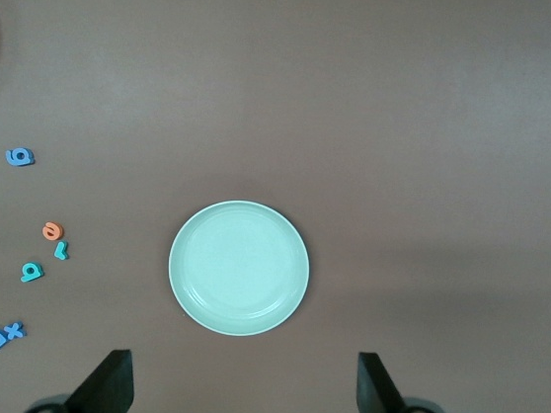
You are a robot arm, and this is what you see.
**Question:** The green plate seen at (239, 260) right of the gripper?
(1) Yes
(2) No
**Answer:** 2

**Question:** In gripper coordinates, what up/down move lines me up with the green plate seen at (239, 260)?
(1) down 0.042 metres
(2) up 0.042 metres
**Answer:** 1

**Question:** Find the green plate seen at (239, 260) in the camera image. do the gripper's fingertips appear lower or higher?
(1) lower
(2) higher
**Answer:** 1

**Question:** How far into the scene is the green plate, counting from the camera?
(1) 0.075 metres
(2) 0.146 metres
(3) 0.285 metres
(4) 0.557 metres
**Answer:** 4

